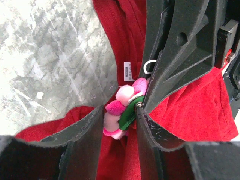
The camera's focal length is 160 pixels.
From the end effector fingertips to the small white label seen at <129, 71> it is 7.5 cm.
